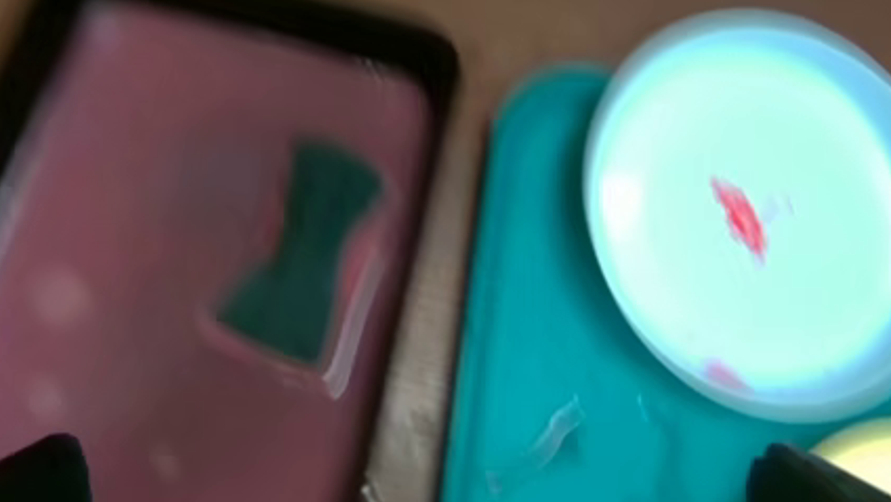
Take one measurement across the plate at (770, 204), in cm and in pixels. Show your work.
Real size ~ 19.2 cm
Edges: (770, 13), (770, 416)
Size in the image = 416 - 13 = 403 px
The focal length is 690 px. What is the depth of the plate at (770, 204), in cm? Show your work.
Depth = focal length * real size / size in the image = 690 * 19.2 / 403 = 32.9 cm
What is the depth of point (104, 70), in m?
0.32
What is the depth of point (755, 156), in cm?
33.5
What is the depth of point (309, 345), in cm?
29.4
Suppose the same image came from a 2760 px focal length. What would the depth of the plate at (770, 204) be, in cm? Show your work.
Depth = focal length * real size / size in the image = 2760 * 19.2 / 403 = 131.5 cm
